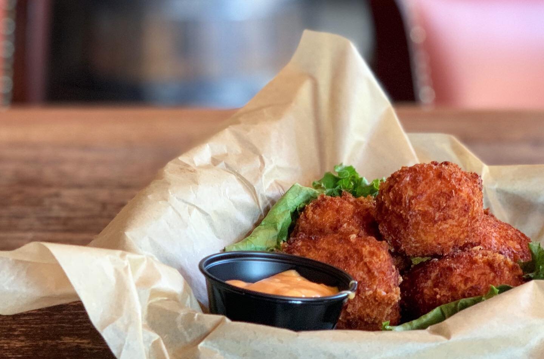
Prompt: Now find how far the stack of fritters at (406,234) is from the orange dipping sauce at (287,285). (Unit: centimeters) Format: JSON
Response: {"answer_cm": 6.6}

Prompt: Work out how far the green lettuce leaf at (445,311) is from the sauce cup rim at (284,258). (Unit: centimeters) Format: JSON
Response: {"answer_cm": 7.3}

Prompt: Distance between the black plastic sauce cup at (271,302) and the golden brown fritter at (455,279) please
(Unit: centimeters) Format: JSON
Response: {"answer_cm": 9.7}

